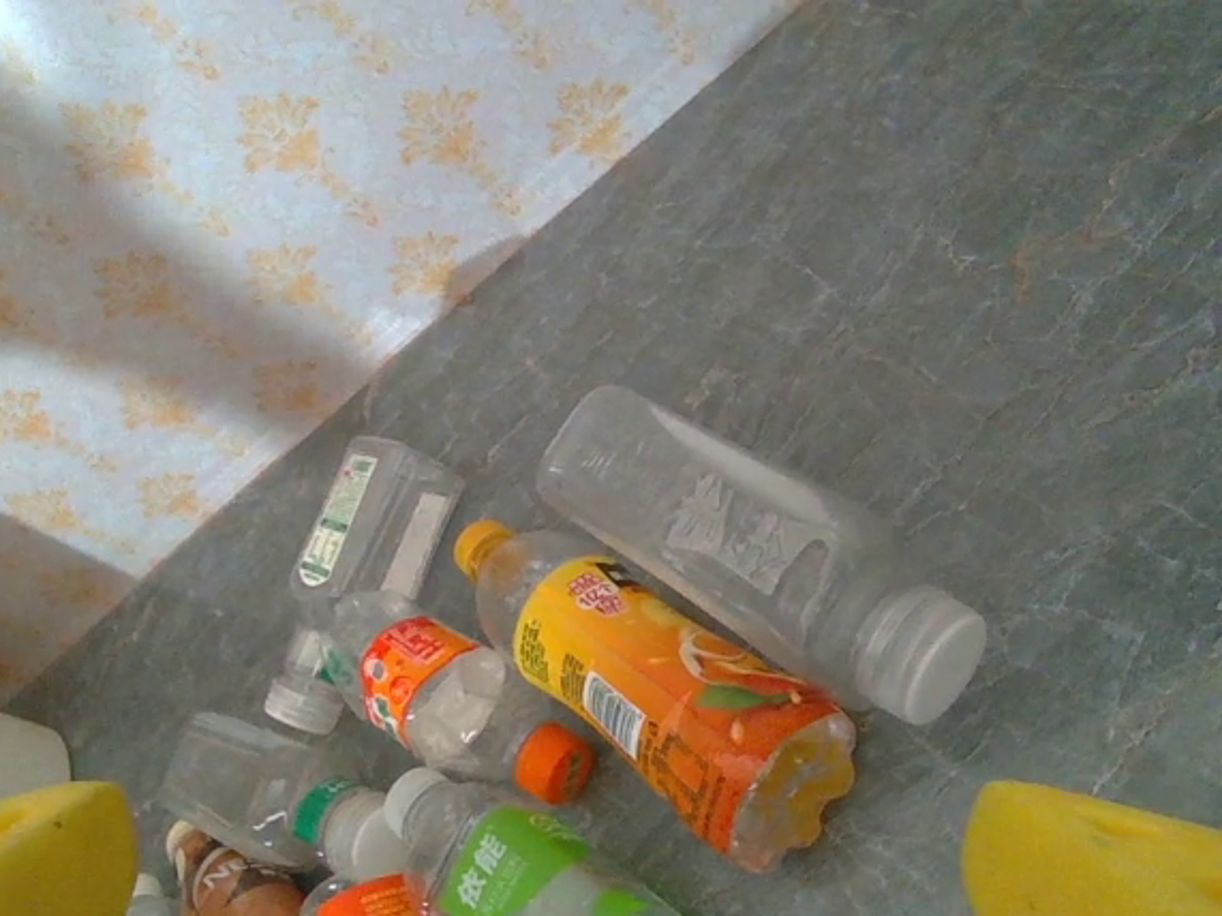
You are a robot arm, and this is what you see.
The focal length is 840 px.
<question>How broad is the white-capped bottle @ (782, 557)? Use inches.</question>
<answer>2.1 inches.</answer>
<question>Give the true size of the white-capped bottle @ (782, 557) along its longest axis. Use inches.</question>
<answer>6.6 inches.</answer>
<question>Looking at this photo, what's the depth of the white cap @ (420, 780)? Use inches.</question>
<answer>14.4 inches.</answer>
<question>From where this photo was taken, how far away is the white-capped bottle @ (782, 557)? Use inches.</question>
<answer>9.9 inches.</answer>
